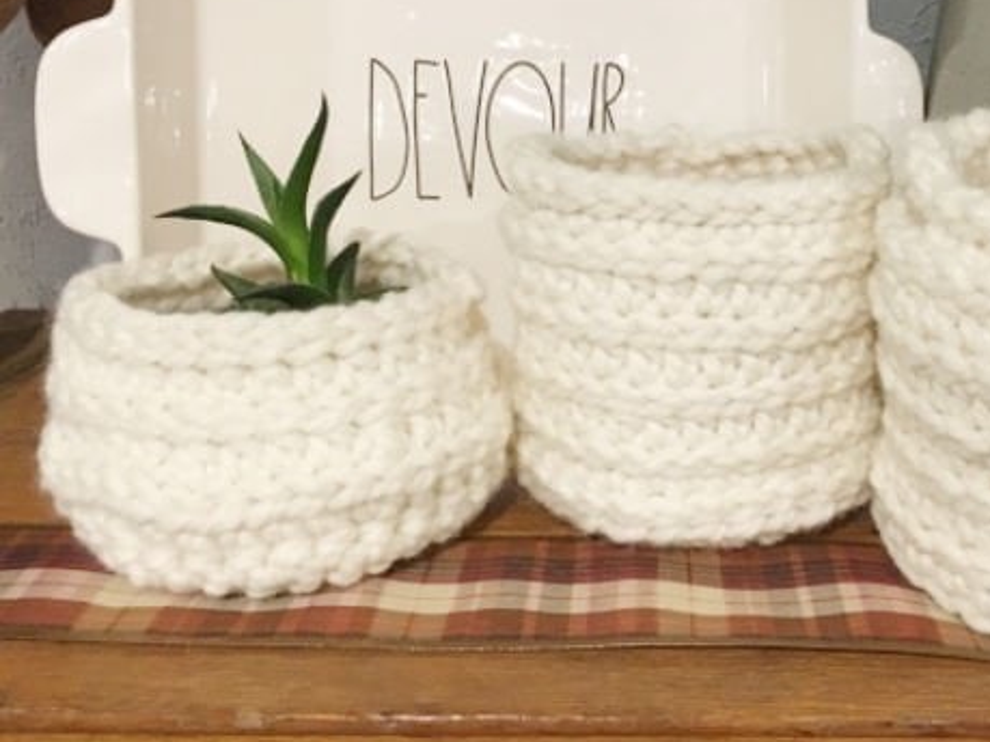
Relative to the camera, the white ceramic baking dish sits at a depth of 0.91m.
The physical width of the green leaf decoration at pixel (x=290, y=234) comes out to 0.07m.
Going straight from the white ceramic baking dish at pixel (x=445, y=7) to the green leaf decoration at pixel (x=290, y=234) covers 0.18m.
